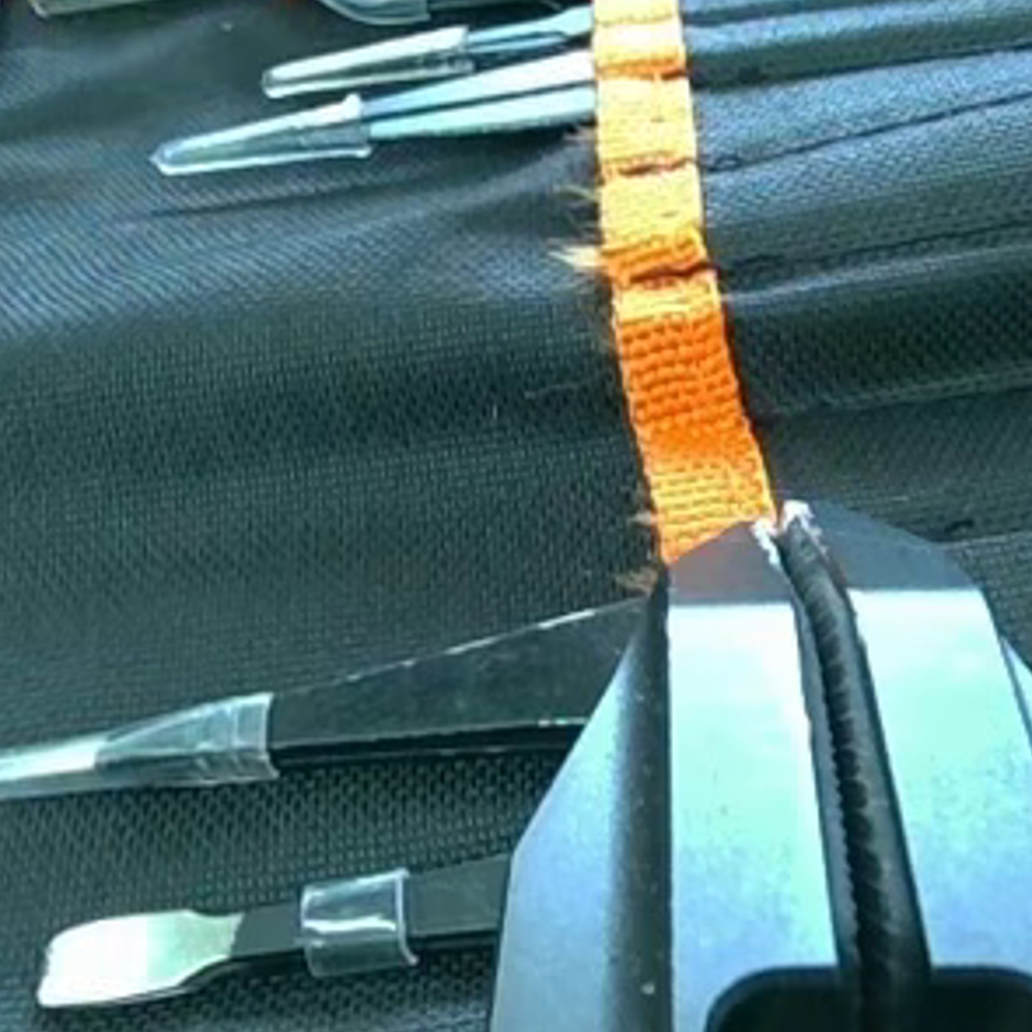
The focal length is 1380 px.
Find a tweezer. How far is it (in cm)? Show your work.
Location: (536, 96)
Endpoints: (163, 170), (592, 85)
Size in pixels = √((592 − 163)² + (170 − 85)²) = 437 px
Actual size ≈ 5.2 cm
Distance from the camera = focal length × actual size / size in pixels = 1380 × 5.2 / 437 = 16.4 cm
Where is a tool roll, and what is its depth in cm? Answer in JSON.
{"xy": [988, 211], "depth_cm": 12.8}
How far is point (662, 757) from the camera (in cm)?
7.2
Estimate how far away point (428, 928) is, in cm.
9.9
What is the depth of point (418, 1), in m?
0.179
